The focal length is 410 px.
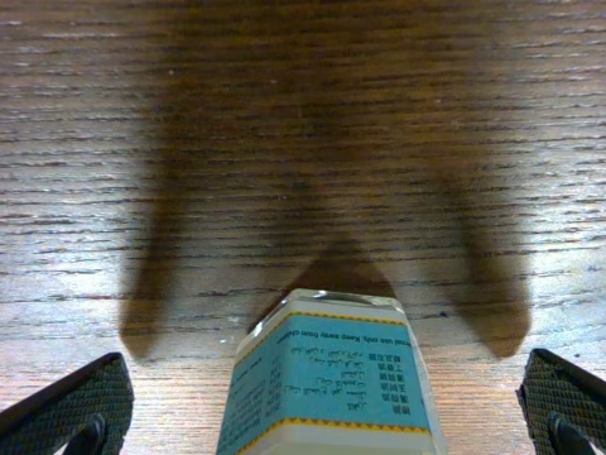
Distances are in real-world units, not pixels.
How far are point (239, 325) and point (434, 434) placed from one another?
4.9 centimetres

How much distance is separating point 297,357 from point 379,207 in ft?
0.100

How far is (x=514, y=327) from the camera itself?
92mm

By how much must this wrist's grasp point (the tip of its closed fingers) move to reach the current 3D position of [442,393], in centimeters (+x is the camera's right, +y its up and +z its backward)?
(3.2, -1.1, -1.2)

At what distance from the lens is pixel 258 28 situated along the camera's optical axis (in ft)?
0.196

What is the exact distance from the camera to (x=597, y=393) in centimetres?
6.7

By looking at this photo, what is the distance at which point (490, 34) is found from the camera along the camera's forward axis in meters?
0.059

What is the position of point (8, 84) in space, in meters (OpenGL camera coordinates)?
(-0.046, 0.022, -0.067)

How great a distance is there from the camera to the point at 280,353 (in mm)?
73

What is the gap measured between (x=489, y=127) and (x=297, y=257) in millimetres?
43

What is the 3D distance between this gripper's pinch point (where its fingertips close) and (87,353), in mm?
58

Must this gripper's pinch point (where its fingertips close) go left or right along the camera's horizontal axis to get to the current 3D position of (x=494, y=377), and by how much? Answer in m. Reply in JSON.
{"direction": "right", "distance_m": 0.044}

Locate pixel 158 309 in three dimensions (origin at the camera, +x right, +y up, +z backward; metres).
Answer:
(-0.032, -0.018, -0.093)

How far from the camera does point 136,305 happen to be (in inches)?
3.65

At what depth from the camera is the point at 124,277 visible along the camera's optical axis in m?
0.088

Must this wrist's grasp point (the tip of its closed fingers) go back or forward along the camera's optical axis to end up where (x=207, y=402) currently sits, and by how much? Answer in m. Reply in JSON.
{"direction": "forward", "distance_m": 0.017}

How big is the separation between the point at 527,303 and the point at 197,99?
0.079 m

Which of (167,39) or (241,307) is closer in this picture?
(167,39)

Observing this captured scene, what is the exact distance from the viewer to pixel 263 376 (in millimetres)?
74

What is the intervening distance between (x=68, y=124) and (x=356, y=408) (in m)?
0.065

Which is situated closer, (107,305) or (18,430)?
(18,430)

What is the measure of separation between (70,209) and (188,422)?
7.2cm

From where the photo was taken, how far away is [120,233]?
0.269 ft

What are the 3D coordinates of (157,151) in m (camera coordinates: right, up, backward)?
(-0.025, 0.013, -0.072)
